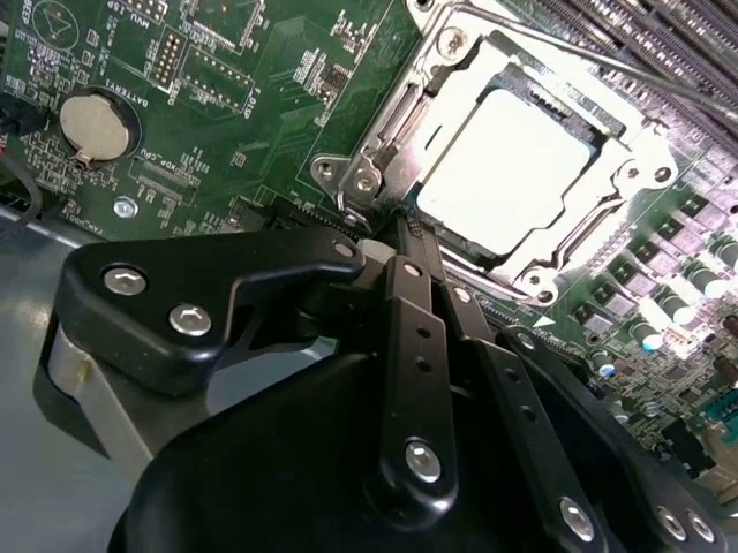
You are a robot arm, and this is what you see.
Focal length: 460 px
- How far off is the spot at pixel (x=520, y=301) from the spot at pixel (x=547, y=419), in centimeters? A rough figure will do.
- about 9 centimeters
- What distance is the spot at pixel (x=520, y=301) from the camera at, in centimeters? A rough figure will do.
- about 17 centimeters
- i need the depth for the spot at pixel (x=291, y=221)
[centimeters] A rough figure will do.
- about 15 centimeters
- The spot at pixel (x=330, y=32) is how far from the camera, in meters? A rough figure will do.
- about 0.13 meters
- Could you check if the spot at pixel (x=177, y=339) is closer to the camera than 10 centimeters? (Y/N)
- Y
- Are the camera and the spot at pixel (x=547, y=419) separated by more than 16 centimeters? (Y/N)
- N
